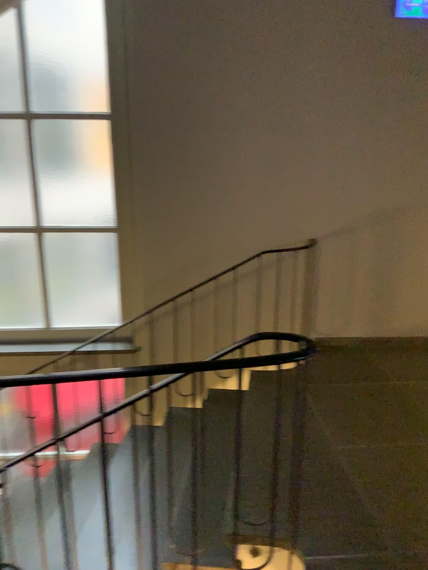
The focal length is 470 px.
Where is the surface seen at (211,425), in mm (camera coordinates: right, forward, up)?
(-9, 3184, -988)

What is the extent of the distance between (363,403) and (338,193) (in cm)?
160

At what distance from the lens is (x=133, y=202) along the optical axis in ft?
11.9

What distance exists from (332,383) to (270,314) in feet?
2.64

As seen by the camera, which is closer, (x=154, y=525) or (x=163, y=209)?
(x=154, y=525)

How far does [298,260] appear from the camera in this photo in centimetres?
381

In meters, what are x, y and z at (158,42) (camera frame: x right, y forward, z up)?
(-0.39, 3.34, 1.67)

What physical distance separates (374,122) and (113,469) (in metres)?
3.11

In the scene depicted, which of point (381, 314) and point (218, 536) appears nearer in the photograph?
point (218, 536)

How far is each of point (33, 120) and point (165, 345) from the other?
2035 millimetres

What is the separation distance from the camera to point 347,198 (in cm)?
369

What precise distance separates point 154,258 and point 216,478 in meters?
1.79

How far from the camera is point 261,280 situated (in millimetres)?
3830

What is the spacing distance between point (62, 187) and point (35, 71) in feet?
2.85

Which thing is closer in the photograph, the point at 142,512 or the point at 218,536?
the point at 218,536

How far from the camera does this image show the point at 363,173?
12.0 feet

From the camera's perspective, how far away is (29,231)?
3830mm

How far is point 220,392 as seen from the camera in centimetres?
345

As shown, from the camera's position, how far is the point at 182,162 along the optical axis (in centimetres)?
356

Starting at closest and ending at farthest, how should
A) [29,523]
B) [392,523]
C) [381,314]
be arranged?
1. [392,523]
2. [29,523]
3. [381,314]

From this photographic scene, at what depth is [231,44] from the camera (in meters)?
3.37

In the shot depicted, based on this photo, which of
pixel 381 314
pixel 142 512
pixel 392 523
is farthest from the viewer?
pixel 381 314

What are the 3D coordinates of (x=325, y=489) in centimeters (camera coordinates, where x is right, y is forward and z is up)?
(53, 223, -100)
